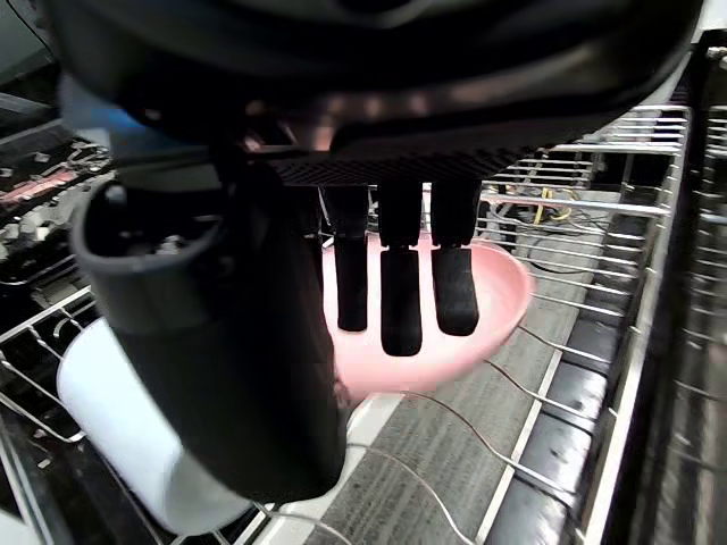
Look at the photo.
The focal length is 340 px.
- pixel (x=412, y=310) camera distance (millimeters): 137
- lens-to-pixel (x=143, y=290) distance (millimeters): 48
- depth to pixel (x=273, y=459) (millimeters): 67
